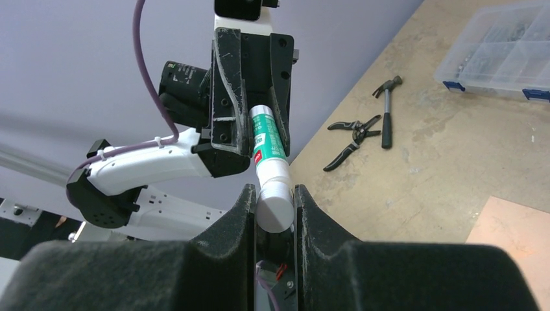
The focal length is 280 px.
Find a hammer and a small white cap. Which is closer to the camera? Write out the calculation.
Hammer: pixel (386, 87), depth ≈ 60.2 cm
Small white cap: pixel (274, 207), depth ≈ 12.2 cm
Comparison: 12.2 < 60.2
Closer: small white cap
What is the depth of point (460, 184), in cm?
40.3
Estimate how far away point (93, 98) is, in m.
0.66
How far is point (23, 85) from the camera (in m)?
0.62
